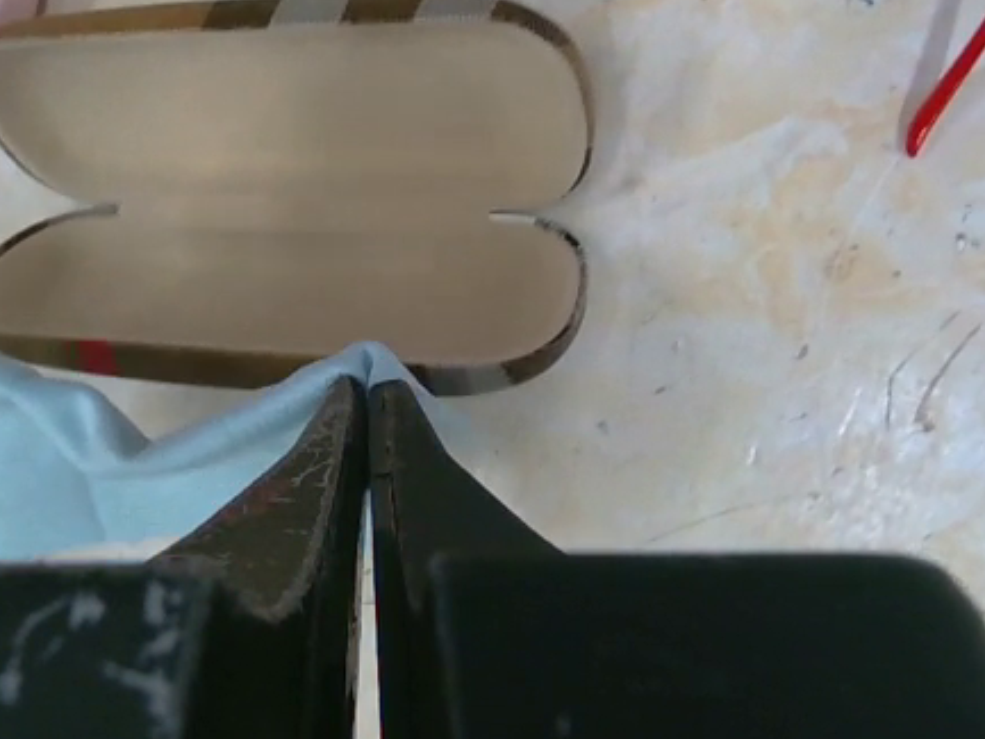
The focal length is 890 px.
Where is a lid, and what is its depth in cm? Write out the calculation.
Location: (310, 171)
Edge pixels: (41, 181), (559, 197)
Size in the image = √((559 − 41)² + (197 − 181)²) = 518 px
Actual size ≈ 14.6 cm
Depth = focal length × actual size / size in the image = 890 × 14.6 / 518 = 25.1 cm
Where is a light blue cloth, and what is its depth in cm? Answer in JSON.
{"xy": [21, 467], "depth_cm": 17.3}
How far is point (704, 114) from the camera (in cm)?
21.8
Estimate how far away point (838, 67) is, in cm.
21.0
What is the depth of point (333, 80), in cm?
20.6
